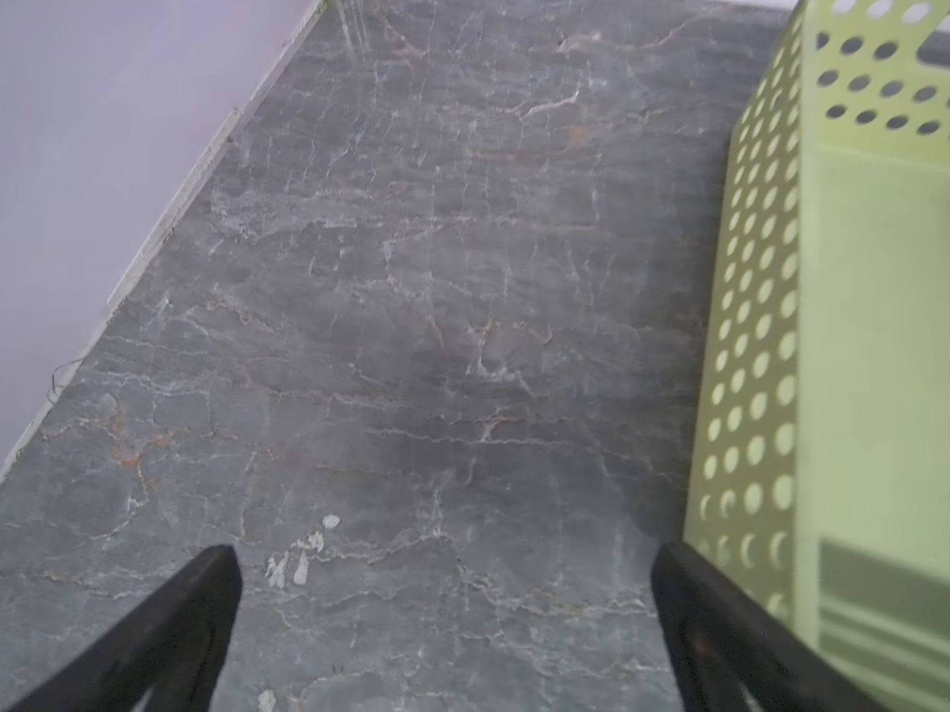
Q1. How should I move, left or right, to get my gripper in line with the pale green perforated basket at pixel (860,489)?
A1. Right

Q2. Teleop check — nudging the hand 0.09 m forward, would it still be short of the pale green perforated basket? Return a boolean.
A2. False

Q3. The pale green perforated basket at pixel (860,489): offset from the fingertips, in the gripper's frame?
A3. Right: 0.180 m, down: 0.048 m and forward: 0.067 m

